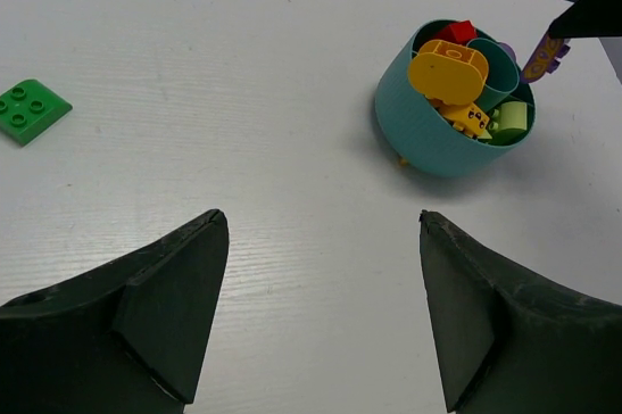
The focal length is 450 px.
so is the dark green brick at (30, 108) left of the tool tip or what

Yes.

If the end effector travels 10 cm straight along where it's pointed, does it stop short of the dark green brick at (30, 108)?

Yes.

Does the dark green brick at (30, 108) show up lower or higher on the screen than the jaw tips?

Higher.

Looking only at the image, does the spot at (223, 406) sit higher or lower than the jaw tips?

Lower.

